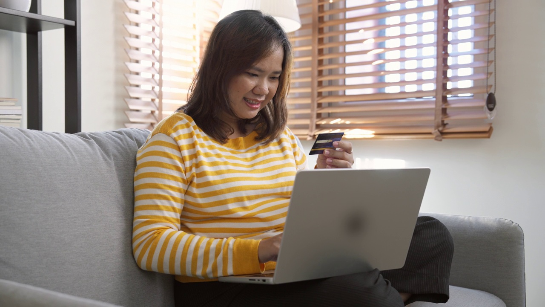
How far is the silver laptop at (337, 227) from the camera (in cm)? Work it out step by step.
Opposite edges: (220, 281), (429, 168)
True span ≈ 44.5 cm
Span in the image = √((429 − 220)² + (281 − 168)²) = 238 px
Focal length ≈ 480 px
Depth = focal length × true span ÷ span in the image = 480 × 44.5 ÷ 238 = 89.7 cm
